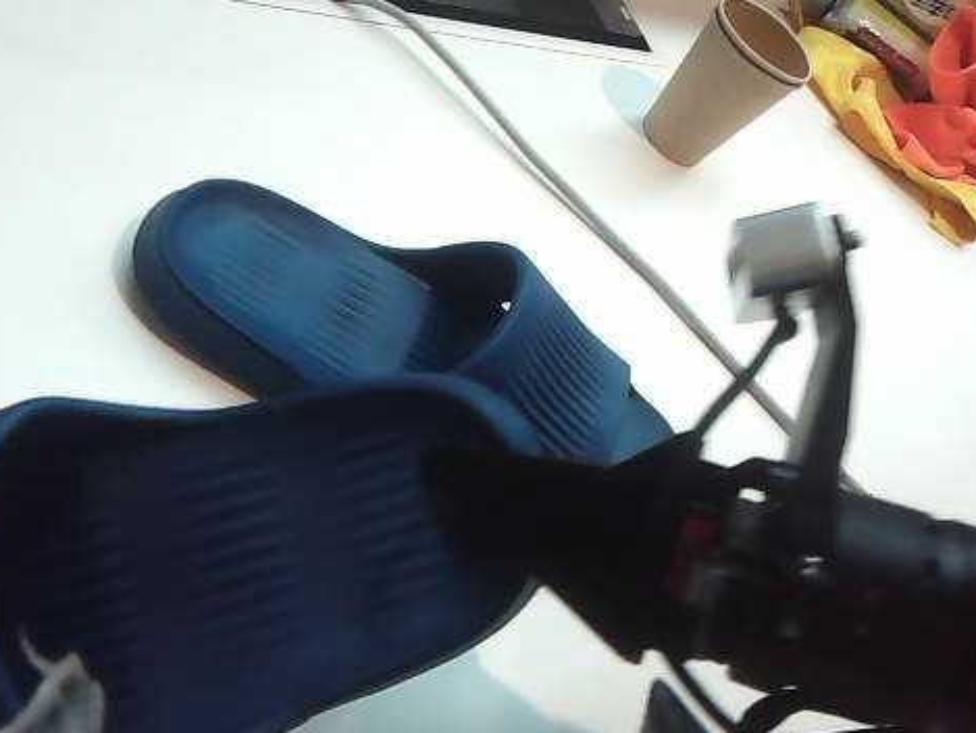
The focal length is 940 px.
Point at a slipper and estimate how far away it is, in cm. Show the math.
Pixel: (273, 292)
Edge pixels: (134, 261), (628, 378)
Apparent span = √((628 − 134)² + (378 − 261)²) = 508 px
Physical span ≈ 23.0 cm
Depth = focal length × physical span / apparent span = 940 × 23.0 / 508 = 42.6 cm
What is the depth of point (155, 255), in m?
0.40
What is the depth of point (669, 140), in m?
0.67
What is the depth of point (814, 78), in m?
0.86
